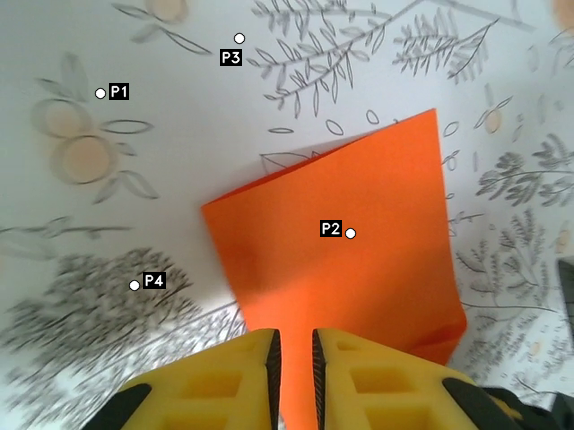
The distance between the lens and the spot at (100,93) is 0.082 meters.
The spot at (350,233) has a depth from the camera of 0.123 meters.
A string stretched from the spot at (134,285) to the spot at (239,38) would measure 0.073 meters.
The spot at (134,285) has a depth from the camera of 0.095 meters.
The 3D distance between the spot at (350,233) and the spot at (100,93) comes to 0.085 meters.
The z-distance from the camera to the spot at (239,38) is 0.093 meters.
